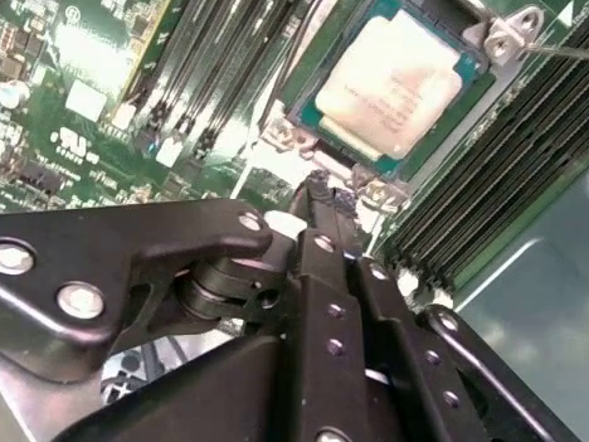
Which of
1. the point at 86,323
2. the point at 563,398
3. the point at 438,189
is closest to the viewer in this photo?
the point at 86,323

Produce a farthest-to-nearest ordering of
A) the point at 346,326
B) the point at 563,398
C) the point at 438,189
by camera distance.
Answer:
1. the point at 438,189
2. the point at 563,398
3. the point at 346,326

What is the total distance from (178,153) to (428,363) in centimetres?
13.0

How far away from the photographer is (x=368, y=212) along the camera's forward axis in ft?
0.699

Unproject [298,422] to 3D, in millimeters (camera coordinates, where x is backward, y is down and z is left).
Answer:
(-62, 26, -1)

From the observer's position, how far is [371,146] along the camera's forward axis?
199 millimetres

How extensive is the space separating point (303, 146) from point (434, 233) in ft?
0.233

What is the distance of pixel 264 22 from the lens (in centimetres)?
18.0

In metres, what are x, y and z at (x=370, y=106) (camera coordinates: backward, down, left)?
(-0.189, -0.042, -0.028)

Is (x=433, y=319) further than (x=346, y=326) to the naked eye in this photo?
Yes

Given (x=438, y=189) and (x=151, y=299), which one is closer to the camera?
(x=151, y=299)

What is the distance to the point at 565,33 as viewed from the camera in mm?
184

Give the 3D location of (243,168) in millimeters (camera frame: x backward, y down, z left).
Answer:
(-210, -22, 21)

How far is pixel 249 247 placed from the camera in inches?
4.23

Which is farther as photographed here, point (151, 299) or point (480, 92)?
point (480, 92)

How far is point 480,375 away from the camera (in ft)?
0.347

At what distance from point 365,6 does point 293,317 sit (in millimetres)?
130

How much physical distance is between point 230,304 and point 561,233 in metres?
0.157

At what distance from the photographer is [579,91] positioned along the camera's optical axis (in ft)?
0.629

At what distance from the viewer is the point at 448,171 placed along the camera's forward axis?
210mm

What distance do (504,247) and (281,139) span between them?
11.3cm

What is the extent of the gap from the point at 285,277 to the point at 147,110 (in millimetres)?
108

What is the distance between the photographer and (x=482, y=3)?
17.8cm
